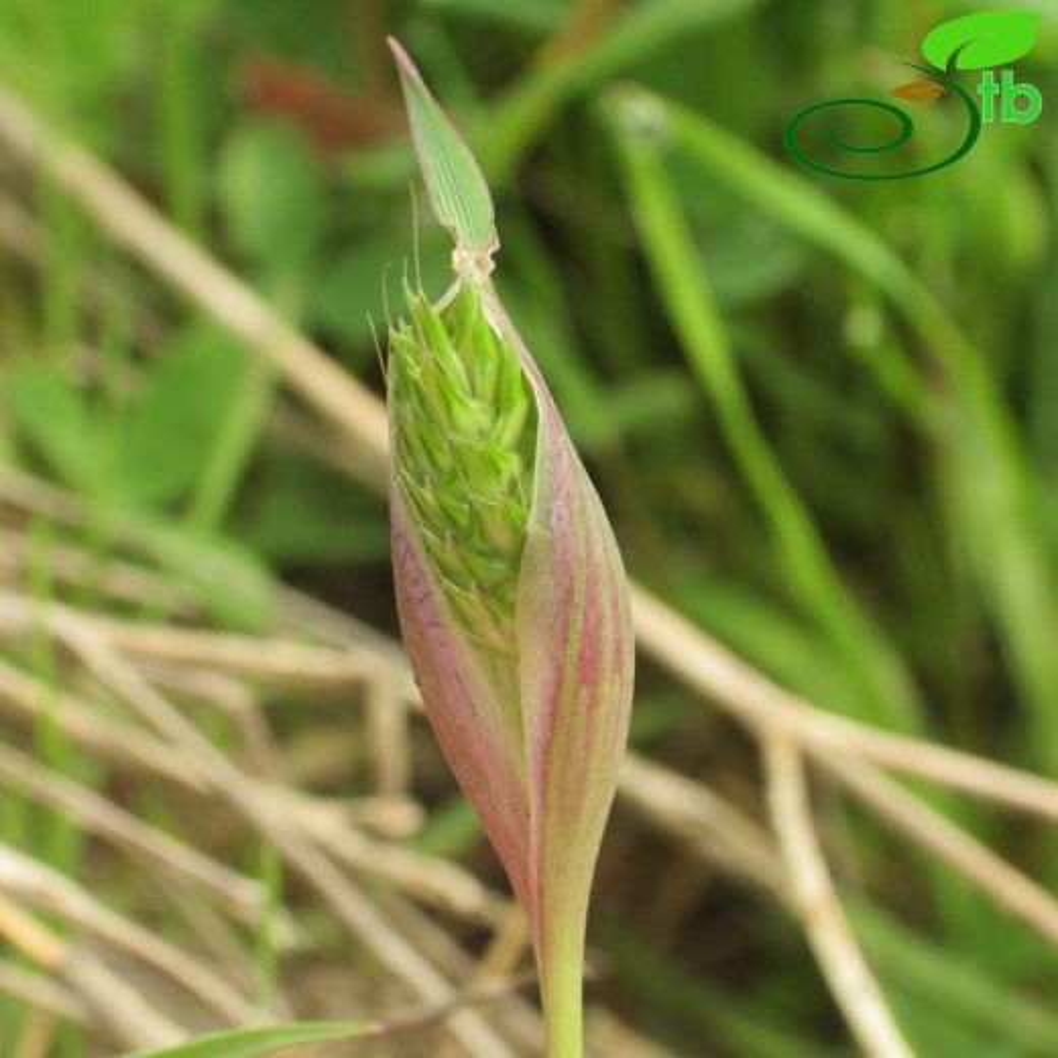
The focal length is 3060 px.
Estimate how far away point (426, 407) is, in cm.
20.1
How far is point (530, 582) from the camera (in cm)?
20.7
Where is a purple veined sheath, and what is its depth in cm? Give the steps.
Position in the image: (503, 578)
Edges: (397, 49), (576, 1050)
Size in the image = √((576 − 397)² + (1050 − 49)²) = 1017 px
Real size ≈ 7.0 cm
Depth = focal length × real size / size in the image = 3060 × 7.0 / 1017 = 21.1 cm
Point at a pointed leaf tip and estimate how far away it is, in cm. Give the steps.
Position in the image: (446, 165)
Edges: (391, 37), (485, 255)
Size in the image = √((485 − 391)² + (255 − 37)²) = 237 px
Real size ≈ 1.6 cm
Depth = focal length × real size / size in the image = 3060 × 1.6 / 237 = 20.7 cm
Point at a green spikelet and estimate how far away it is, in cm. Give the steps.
Position in the image: (466, 454)
Edges: (458, 291), (491, 650)
Size in the image = √((491 − 458)² + (650 − 291)²) = 361 px
Real size ≈ 2.4 cm
Depth = focal length × real size / size in the image = 3060 × 2.4 / 361 = 20.3 cm
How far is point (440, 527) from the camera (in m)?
0.205
